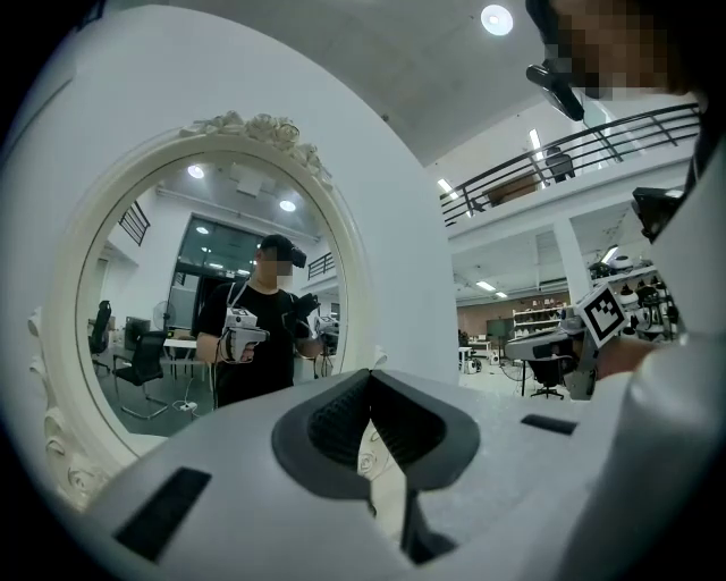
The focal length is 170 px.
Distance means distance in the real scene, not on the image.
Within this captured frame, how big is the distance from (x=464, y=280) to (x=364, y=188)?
14.917 feet

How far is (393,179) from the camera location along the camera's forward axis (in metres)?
0.544

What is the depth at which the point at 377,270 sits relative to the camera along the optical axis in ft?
1.333

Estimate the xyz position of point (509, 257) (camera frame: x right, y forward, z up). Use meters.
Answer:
(2.802, 2.712, 0.609)

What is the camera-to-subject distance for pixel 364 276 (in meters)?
0.344

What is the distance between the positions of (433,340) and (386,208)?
18.15 inches

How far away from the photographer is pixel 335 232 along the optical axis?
1.086ft

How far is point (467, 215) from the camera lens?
269.0 centimetres

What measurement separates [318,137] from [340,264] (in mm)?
335

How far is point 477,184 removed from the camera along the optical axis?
8.511ft

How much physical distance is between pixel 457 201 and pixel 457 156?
2156mm

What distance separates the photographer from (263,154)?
9.57 inches

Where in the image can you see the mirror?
[214,317]

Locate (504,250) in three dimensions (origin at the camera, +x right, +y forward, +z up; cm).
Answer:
(235.5, 240.1, 64.9)

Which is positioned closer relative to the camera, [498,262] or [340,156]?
[340,156]

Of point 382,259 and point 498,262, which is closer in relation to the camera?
point 382,259

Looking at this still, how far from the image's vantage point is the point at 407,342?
1.477 feet

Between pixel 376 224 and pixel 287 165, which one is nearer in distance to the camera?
pixel 287 165
